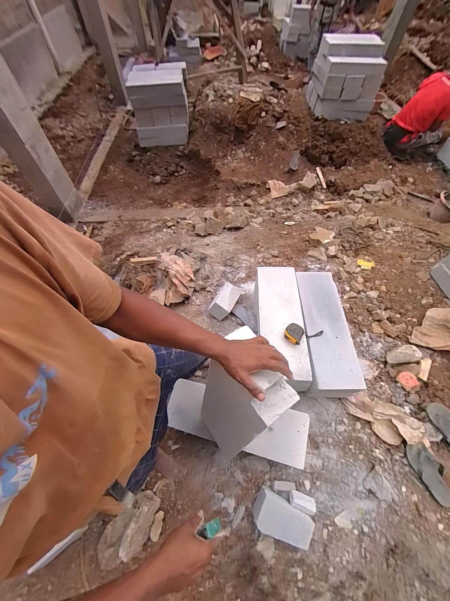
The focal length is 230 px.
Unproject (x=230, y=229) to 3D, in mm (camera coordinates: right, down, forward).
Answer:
(53, -686, 2234)

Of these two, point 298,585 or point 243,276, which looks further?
point 243,276

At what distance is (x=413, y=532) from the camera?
985mm

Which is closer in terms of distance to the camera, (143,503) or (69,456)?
(69,456)

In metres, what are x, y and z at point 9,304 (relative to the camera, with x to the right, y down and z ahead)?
(-0.185, 0.004, 0.200)

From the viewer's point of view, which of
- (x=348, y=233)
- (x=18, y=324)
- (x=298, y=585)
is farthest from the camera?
(x=348, y=233)

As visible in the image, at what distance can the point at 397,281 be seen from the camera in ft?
5.461

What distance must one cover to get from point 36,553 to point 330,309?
120.8 cm

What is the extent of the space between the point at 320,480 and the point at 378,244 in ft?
5.789

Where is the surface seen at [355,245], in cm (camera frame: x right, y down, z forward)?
(106.5, -44.7, 189.4)

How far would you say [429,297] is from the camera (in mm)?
1585

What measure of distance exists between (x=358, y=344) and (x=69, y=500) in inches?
56.51

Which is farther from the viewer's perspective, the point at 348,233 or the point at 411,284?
the point at 348,233

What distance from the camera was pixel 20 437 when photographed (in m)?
0.200

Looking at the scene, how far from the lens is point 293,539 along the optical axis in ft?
2.840

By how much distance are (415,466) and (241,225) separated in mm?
2003

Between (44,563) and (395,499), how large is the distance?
160.6cm

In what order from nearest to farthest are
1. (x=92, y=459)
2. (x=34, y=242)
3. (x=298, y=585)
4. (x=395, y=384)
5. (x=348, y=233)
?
(x=34, y=242) → (x=92, y=459) → (x=298, y=585) → (x=395, y=384) → (x=348, y=233)

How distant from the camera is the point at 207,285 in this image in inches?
65.60

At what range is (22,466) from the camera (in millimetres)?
208

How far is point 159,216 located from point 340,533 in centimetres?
289.5

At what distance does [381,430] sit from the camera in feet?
3.652

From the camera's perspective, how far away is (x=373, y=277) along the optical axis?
1.667 m
